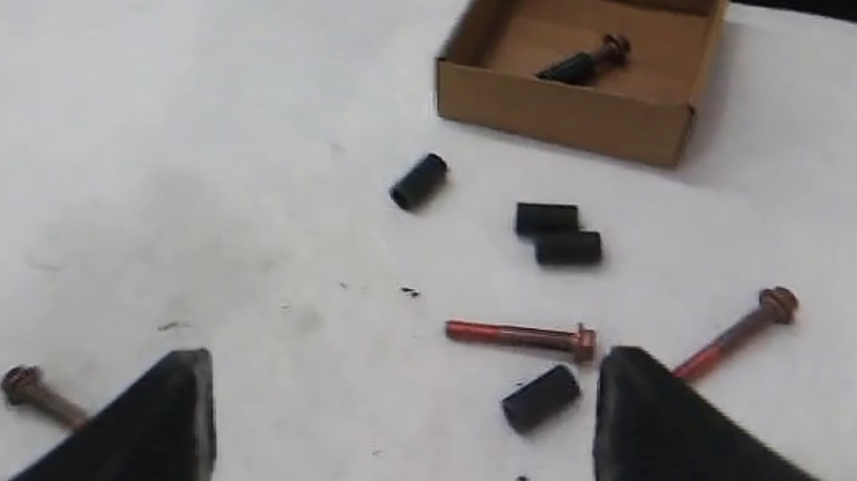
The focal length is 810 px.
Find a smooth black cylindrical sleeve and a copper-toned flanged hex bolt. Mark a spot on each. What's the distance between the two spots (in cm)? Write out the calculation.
Smooth black cylindrical sleeve: at (555, 390), depth ≈ 37.0 cm
Copper-toned flanged hex bolt: at (581, 343), depth ≈ 38.9 cm
Gap across the image ≈ 2.4 cm
Depth gap = 38.9 − 37.0 = 1.9 cm
Total distance = √(gap across the image² + depth gap²) = √(2.4² + 1.9²) = 3.1 cm
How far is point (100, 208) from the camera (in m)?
0.470
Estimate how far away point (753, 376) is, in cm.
38.8
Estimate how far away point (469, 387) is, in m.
0.389
